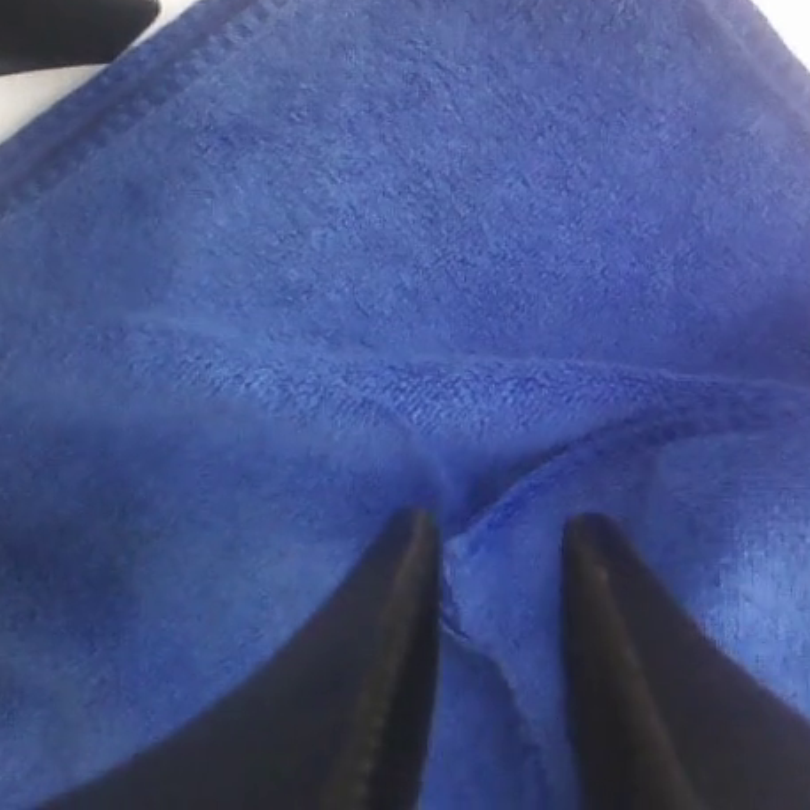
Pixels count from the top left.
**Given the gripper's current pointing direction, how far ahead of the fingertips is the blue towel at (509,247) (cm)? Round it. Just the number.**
7

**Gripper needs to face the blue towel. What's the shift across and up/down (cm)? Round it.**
0 to the right / 3 up

